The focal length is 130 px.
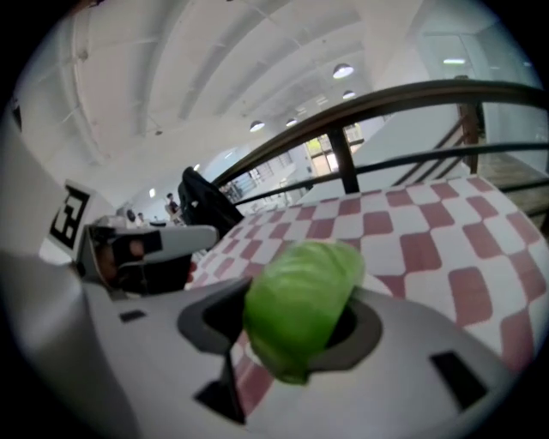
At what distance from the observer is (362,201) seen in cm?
32.8

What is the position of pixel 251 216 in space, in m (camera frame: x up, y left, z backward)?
(-0.003, 0.132, -0.658)

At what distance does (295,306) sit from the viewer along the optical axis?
0.221 feet

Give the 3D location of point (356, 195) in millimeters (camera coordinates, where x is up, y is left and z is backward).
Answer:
(66, -250, -370)

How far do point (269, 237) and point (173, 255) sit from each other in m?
0.318

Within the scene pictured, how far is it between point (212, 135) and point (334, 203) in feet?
16.794

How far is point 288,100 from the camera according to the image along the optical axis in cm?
450.6

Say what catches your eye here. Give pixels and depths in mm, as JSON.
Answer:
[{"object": "green vegetable", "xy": [301, 301], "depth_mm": 68}]

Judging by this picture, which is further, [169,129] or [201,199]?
[169,129]

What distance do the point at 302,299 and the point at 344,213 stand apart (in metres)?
0.314

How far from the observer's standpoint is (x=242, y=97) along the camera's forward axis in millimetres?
3381

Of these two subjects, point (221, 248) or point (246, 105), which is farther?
point (246, 105)

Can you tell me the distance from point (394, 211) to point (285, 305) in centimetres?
32.1

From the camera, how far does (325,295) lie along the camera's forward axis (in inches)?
2.71

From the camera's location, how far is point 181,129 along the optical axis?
3050mm

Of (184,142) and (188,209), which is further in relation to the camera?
(184,142)

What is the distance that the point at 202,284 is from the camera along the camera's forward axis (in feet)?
1.134

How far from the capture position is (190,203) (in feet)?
1.838
